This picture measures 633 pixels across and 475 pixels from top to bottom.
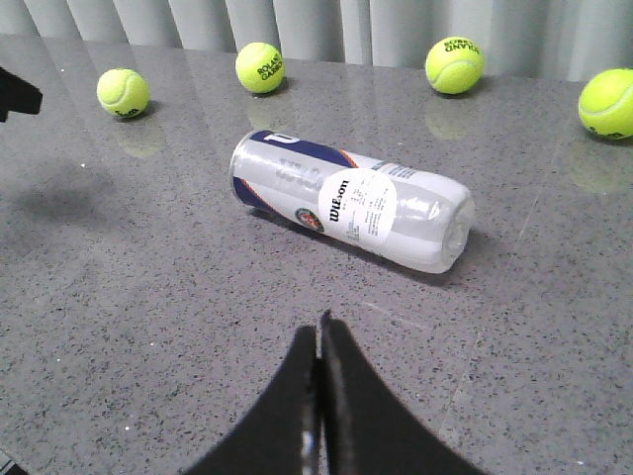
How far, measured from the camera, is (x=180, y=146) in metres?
0.61

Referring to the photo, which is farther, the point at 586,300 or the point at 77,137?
the point at 77,137

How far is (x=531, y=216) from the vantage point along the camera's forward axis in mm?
421

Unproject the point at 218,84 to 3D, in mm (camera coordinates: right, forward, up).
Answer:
(-148, 759, 220)

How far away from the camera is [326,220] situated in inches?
15.40

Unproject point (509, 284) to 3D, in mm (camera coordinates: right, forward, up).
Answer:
(147, 365, -43)

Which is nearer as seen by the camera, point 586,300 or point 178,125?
point 586,300

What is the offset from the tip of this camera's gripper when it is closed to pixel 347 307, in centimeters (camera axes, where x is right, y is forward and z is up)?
(2.3, 25.3, -3.0)

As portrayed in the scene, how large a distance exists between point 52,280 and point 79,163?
220mm

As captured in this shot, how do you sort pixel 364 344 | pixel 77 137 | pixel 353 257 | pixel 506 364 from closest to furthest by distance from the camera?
pixel 506 364 < pixel 364 344 < pixel 353 257 < pixel 77 137

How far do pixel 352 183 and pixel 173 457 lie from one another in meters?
0.22

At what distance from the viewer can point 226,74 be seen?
78.9 centimetres

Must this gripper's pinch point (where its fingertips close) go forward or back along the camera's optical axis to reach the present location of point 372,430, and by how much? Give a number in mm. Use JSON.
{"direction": "back", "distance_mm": 46}

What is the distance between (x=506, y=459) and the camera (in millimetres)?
269

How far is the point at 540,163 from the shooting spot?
18.86 inches

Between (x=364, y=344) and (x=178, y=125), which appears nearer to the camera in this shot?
(x=364, y=344)

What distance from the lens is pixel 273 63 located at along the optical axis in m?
0.67

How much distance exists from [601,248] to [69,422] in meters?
0.41

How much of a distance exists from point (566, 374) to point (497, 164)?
0.24 metres

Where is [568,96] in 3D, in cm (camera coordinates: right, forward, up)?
(29.9, 57.6, 15.2)

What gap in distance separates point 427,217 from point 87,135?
525mm

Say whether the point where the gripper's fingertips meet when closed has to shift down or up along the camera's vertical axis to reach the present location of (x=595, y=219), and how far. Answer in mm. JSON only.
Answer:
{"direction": "up", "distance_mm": 38}

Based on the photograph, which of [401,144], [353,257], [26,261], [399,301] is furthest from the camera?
[401,144]

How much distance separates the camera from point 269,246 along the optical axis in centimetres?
43.7

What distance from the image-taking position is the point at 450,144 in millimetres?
529

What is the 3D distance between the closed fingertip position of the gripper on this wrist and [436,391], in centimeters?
21.5

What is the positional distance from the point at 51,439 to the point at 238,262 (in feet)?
0.60
